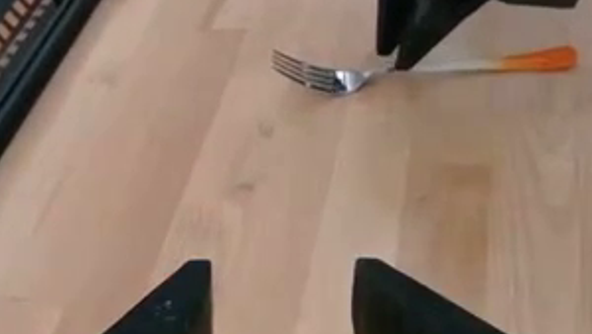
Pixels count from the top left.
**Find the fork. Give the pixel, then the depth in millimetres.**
[456, 62], 462 mm

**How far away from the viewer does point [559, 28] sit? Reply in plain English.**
467 mm or so.

